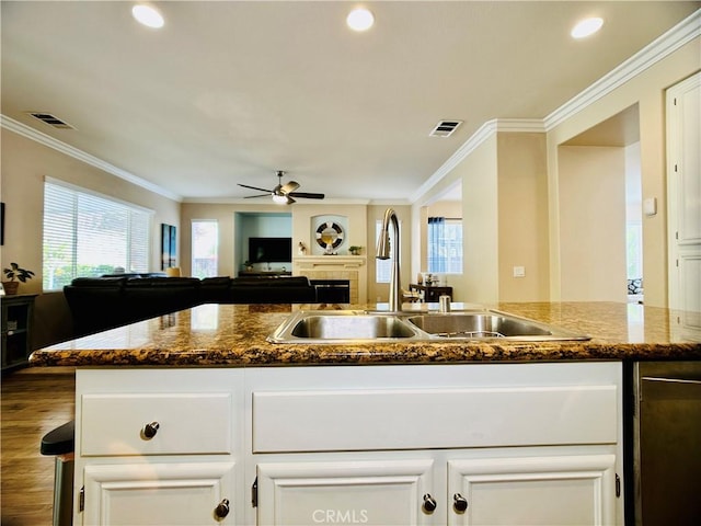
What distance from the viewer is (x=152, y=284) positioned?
365 centimetres

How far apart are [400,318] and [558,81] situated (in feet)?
9.11

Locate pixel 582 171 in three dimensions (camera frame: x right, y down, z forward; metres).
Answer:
(2.39, -0.94, 3.55)

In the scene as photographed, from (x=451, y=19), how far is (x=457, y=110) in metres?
1.33

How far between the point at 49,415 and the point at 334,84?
11.0ft

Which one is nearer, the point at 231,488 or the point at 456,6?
the point at 231,488

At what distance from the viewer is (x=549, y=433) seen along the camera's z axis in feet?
2.69

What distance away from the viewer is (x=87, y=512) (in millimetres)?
773

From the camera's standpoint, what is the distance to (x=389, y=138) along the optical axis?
4105 mm

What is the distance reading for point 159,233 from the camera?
6.84 meters

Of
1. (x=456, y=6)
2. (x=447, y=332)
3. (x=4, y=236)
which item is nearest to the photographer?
(x=447, y=332)

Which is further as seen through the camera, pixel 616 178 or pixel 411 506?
pixel 616 178

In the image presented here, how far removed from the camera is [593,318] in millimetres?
1233

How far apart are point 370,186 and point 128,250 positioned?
447 cm

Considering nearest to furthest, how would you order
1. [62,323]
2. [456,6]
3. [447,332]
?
[447,332]
[456,6]
[62,323]

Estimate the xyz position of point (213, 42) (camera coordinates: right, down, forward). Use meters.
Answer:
(-0.92, -1.47, 2.30)

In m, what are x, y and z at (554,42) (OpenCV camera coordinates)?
(1.38, -1.50, 2.33)

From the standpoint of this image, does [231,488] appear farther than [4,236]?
No

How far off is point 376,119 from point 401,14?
1.52 metres

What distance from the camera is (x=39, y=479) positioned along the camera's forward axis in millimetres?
1802

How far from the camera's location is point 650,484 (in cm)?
81

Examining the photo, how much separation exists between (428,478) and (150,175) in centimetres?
649

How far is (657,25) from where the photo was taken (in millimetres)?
2191
